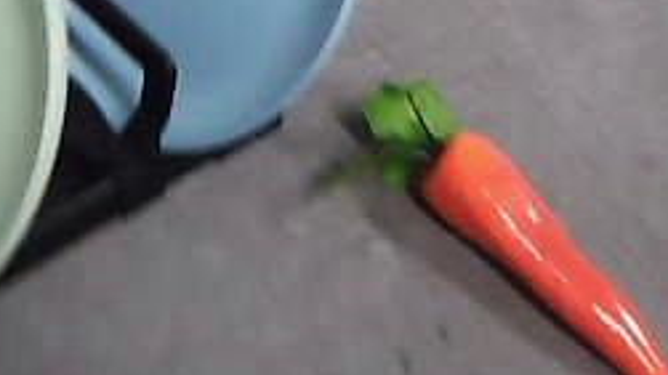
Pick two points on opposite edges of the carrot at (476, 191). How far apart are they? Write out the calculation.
Real size ~ 15.3 cm
Edges: (366, 110), (640, 313)
Size in the image = sqrt((640 - 366)**2 + (313 - 110)**2) = 341 px
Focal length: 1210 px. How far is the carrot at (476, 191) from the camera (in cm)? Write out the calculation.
Distance from the camera = focal length * real size / size in the image = 1210 * 15.3 / 341 = 54.3 cm
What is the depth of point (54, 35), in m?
0.423
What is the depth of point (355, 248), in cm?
55.2
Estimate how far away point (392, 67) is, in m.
0.642
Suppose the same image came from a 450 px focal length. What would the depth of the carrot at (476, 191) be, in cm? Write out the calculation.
Distance from the camera = focal length * real size / size in the image = 450 * 15.3 / 341 = 20.2 cm
